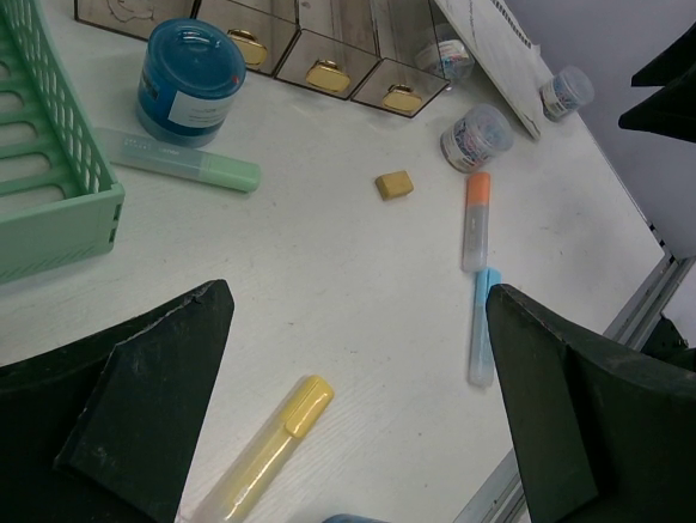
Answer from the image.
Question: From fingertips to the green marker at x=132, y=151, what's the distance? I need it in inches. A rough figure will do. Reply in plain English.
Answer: Straight-line range from the fingertips to the green marker at x=132, y=151: 10 in.

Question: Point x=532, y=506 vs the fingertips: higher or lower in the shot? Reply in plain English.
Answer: Point x=532, y=506 is lower in the shot.

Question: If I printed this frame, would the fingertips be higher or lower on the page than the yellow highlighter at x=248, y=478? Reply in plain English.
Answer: The fingertips are higher in the frame.

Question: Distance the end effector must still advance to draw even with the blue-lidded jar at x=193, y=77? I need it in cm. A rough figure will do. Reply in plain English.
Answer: For the fingertips to be even with the blue-lidded jar at x=193, y=77, the arm must advance 20 cm.

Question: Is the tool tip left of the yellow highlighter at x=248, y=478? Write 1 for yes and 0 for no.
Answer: 0

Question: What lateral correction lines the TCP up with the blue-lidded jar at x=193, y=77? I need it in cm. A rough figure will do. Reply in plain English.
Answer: The lateral shift required before the jaws line up with the blue-lidded jar at x=193, y=77 is 12 cm left.

